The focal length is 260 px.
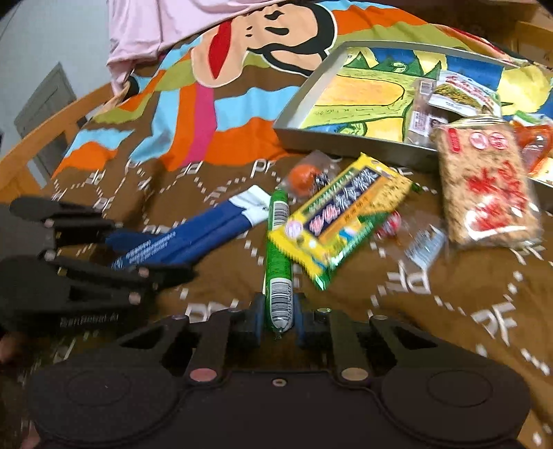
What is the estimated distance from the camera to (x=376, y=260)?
170mm

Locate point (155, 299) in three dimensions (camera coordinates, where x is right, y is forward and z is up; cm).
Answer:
(-8.3, 15.5, -4.1)

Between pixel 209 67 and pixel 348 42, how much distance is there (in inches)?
10.04

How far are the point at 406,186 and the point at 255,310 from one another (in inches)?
5.69

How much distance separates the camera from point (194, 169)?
301 millimetres

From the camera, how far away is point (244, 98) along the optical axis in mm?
350

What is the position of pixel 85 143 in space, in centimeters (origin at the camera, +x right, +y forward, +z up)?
(-36.6, 36.0, 17.8)

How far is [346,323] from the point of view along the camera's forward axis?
3.40 inches

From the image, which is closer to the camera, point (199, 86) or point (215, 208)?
point (215, 208)

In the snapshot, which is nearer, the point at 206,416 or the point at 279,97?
the point at 206,416

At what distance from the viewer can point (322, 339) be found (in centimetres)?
9.4

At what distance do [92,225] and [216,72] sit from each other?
36.7cm

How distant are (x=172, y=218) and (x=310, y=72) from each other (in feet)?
1.014

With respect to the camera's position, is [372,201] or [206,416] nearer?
[206,416]

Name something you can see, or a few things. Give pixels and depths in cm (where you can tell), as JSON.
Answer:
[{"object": "clear-wrapped red candy", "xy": [388, 225]}, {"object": "yellow bar", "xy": [341, 214], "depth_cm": 17.9}, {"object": "green sausage stick", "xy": [279, 264], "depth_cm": 16.8}]

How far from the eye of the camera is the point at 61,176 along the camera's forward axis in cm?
30.5

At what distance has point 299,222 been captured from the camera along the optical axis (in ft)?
0.610

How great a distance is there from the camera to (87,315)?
97mm
